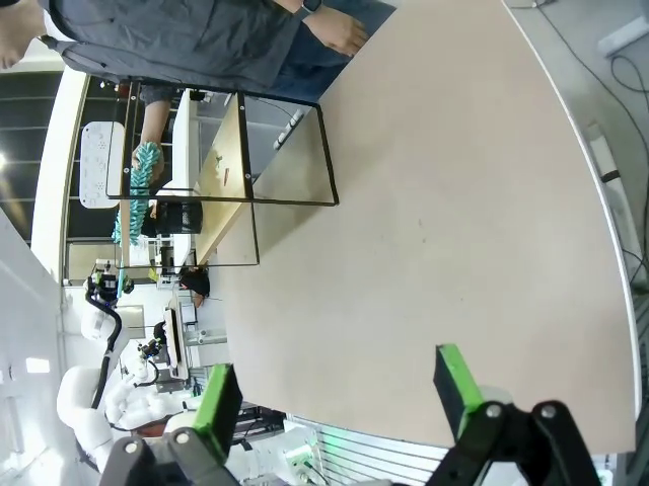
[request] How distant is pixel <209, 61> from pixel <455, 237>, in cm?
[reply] 55.1
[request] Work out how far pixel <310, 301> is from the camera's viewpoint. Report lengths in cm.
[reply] 70.6
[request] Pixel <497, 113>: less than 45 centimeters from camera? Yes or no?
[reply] yes
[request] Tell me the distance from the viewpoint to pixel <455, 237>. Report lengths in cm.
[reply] 39.9
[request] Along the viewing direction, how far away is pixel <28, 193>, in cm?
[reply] 352.1
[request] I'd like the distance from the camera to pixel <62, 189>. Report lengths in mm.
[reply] 3712
